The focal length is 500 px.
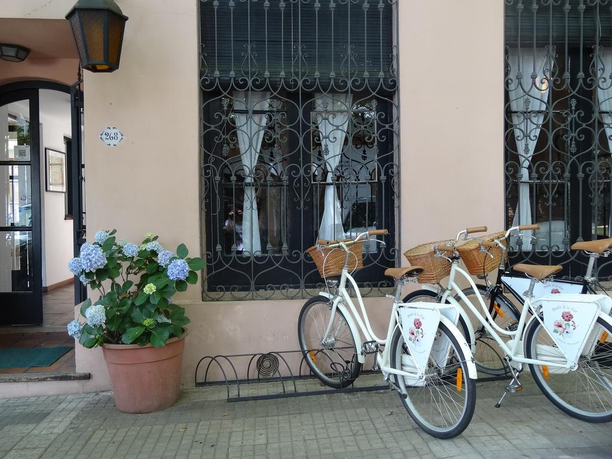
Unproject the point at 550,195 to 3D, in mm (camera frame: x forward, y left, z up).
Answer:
(4633, -2252, 311)

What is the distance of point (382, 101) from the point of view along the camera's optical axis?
468 centimetres

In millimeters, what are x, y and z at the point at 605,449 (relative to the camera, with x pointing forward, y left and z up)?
(2984, -1777, -1305)

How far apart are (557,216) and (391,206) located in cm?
165

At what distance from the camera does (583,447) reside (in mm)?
3010

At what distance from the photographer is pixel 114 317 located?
363cm

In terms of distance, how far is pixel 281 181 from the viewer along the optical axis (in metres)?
4.60

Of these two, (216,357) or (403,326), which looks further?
(216,357)

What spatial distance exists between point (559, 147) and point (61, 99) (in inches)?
244

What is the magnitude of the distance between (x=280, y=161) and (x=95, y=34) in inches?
70.5

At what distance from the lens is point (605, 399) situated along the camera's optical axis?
349cm

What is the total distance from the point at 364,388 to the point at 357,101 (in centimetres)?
254

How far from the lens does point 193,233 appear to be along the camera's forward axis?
4.30 metres

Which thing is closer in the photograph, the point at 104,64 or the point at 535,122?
the point at 104,64

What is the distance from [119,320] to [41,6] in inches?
103

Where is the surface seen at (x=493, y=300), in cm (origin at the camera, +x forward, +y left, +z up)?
(387, -145, -55)

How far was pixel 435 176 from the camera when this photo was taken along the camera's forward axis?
176 inches

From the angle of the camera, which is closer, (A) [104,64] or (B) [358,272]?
(A) [104,64]

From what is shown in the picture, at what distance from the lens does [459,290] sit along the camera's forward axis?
362cm

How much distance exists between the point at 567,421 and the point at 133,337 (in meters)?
3.02

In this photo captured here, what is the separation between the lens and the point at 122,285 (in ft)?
13.0
